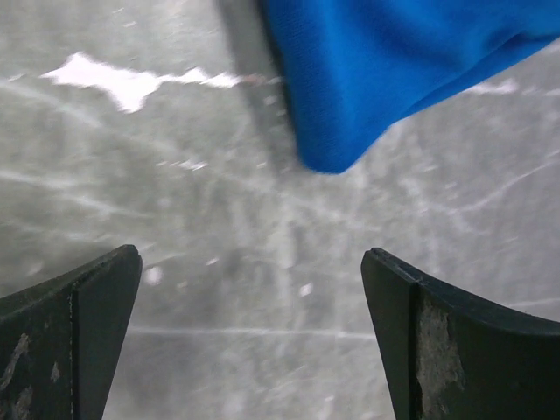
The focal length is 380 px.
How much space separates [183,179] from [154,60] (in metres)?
0.049

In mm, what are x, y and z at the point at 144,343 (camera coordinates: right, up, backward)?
(-63, -62, -173)

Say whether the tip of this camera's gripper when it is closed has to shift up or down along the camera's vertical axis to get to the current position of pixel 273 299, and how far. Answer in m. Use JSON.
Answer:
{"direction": "down", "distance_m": 0.032}

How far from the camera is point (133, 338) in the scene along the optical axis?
0.169 m

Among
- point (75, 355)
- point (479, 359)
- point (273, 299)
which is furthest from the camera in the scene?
point (273, 299)

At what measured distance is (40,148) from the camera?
0.130m

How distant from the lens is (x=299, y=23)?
16.1cm

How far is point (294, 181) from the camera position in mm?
201

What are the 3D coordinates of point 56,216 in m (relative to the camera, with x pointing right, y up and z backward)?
(-0.084, -0.002, -0.139)

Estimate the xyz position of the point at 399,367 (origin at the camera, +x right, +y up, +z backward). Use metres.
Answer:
(0.034, -0.044, -0.108)

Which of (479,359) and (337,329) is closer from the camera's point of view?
(479,359)

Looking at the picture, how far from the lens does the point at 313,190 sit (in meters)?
0.211

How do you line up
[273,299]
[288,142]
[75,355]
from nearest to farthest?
[75,355], [288,142], [273,299]

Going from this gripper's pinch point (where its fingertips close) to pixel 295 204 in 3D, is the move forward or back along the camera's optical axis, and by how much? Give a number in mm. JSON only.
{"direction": "forward", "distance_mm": 57}

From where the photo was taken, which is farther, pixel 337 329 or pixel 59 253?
pixel 337 329

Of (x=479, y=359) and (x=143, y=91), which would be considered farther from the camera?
(x=143, y=91)

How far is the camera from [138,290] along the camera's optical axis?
0.165m

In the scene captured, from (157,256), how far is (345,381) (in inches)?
7.07

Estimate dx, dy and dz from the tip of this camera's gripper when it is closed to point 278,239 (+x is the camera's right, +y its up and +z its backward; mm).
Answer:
(11, 2, -56)

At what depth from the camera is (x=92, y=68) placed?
134 mm

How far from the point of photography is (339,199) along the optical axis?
225 mm

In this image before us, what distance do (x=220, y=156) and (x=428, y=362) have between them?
0.120 m

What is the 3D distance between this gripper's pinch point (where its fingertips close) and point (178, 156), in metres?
0.053

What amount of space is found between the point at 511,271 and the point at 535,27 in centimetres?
24.7

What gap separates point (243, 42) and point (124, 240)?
0.100m

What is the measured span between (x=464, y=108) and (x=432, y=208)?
0.075m

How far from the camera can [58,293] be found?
9.1cm
